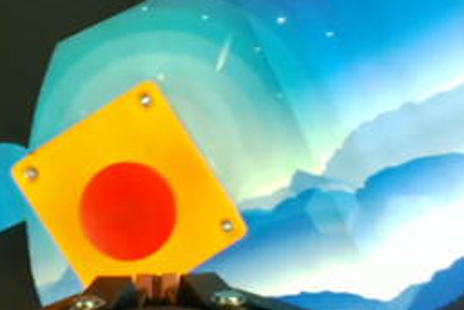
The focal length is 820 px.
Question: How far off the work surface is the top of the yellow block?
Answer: Its top is 84 millimeters up.

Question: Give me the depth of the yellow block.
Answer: Close to 317 millimeters.

